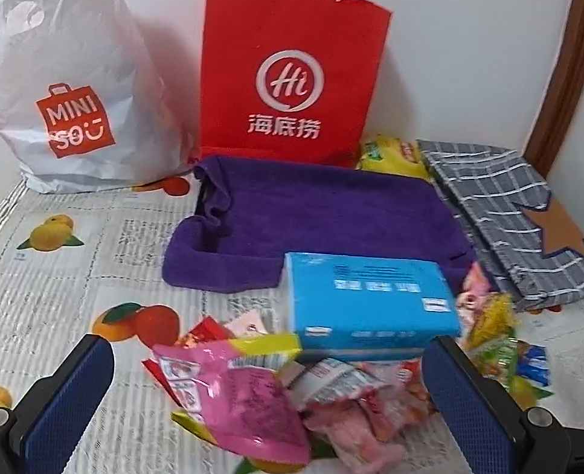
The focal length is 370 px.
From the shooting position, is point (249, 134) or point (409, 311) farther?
point (249, 134)

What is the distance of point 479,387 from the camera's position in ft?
0.262

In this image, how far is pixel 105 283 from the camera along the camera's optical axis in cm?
34.0

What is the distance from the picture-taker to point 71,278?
1.100 ft

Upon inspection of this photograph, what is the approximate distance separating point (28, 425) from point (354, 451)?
232mm

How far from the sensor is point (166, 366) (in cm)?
23.0

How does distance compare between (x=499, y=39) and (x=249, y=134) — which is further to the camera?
(x=499, y=39)

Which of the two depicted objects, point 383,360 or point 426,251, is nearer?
point 383,360

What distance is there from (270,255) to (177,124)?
23.4 cm

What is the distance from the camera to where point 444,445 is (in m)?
0.256

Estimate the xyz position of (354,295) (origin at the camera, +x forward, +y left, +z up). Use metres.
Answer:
(0.303, -0.052, -0.049)

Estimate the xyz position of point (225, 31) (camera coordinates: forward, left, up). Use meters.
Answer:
(0.391, 0.077, 0.247)

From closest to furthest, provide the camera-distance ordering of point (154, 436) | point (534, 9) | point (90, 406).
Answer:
point (90, 406), point (154, 436), point (534, 9)

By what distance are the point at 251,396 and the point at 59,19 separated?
392 millimetres

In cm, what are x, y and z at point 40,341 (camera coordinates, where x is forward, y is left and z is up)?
(27.1, 22.6, -9.6)

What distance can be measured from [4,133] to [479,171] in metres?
0.743

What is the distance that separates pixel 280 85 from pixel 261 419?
387mm

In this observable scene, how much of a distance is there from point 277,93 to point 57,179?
319 mm

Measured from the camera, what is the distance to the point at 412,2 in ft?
1.591

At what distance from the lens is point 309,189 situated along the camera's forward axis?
52.2 centimetres

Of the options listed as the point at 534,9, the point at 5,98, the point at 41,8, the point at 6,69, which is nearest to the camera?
the point at 41,8

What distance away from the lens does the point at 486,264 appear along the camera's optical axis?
1.455ft

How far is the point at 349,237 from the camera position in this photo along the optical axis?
0.456 m
